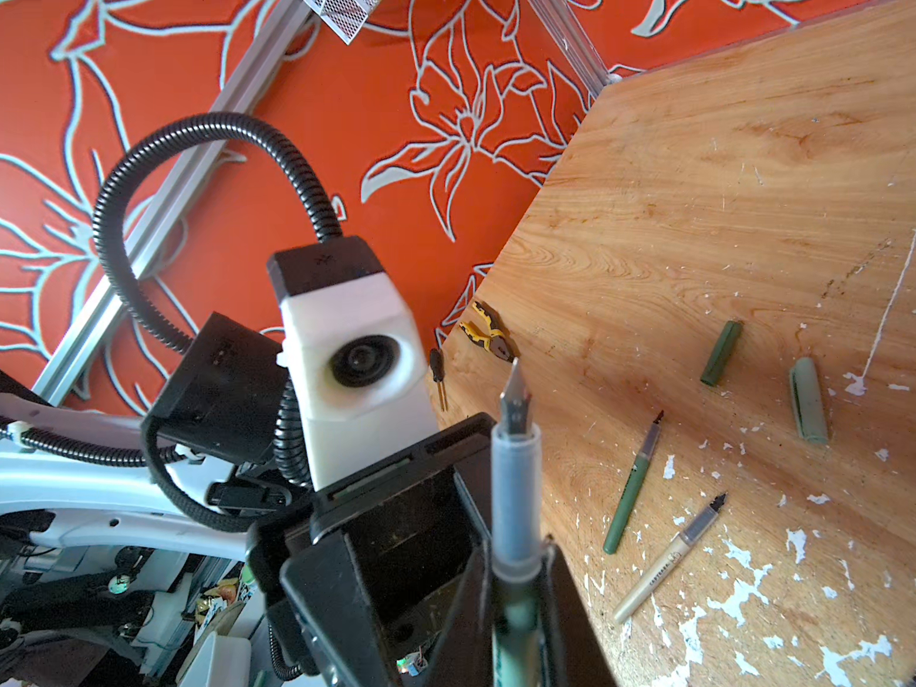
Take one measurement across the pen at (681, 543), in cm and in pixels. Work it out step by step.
Real size ≈ 12.5 cm
Opposite edges: (615, 621), (725, 493)
Size in pixels = √((725 - 615)² + (621 - 493)²) = 169 px
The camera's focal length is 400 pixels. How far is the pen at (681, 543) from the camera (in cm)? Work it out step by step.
Distance = focal length · real size / size in pixels = 400 · 12.5 / 169 = 29.6 cm
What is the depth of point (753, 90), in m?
0.468
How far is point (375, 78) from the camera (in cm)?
60.7
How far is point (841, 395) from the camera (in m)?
0.274
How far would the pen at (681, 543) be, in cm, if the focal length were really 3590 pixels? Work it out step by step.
Distance = focal length · real size / size in pixels = 3590 · 12.5 / 169 = 265.5 cm
